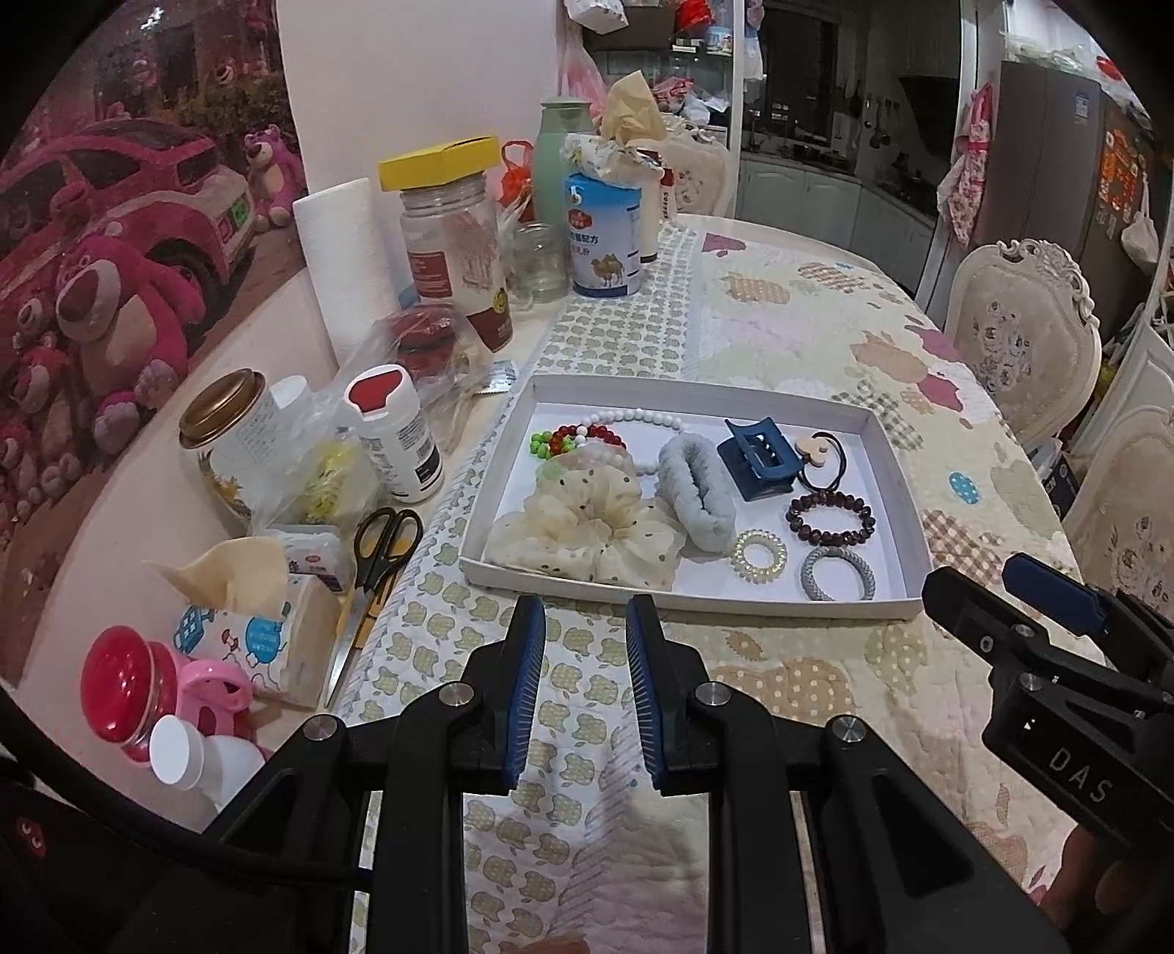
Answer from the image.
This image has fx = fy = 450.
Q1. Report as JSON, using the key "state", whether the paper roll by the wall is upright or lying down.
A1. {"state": "upright"}

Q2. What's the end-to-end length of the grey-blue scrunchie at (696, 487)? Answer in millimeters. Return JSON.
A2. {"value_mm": 91}

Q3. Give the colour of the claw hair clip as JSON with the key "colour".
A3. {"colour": "blue"}

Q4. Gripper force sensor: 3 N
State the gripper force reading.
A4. 3 N

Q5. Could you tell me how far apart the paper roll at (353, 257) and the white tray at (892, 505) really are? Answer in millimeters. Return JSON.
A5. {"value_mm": 541}

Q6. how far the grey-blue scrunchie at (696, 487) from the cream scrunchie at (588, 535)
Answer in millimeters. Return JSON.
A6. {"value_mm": 82}

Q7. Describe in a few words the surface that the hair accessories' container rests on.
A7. A table with a patterned cloth

